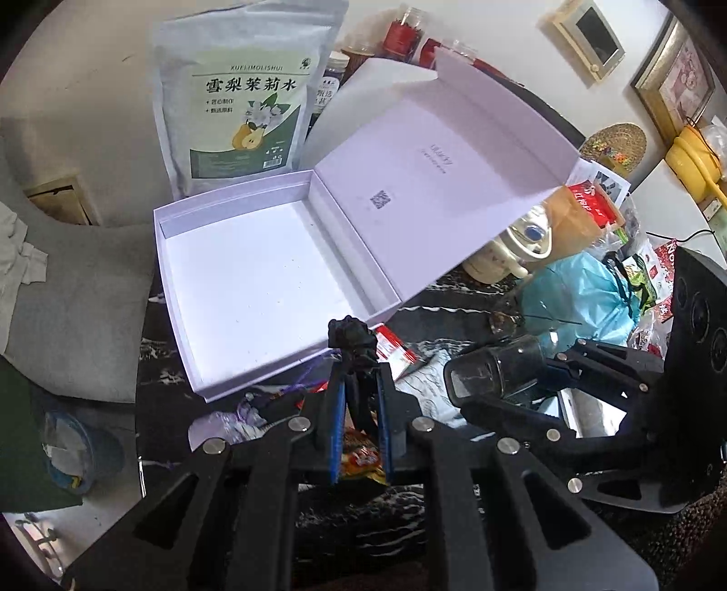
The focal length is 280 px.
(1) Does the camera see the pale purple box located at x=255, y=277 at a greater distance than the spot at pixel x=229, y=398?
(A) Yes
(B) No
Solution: (A)
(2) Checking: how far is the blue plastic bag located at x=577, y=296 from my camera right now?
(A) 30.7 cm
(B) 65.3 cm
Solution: (A)
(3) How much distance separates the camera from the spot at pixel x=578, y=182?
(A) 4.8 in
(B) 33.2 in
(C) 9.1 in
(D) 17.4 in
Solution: (D)
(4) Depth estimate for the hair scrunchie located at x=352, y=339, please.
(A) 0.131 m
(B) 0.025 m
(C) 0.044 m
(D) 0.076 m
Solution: (A)
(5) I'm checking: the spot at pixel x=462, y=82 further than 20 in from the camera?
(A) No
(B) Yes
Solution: (A)
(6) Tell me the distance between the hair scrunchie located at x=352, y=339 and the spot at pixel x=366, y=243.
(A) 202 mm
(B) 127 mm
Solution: (A)
